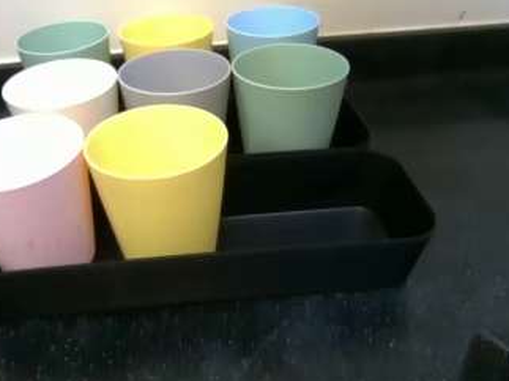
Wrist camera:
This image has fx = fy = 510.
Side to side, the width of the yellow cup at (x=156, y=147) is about 2.5 inches.
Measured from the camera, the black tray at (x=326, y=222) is 13.1 inches away.
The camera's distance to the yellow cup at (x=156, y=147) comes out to 11.9 inches.
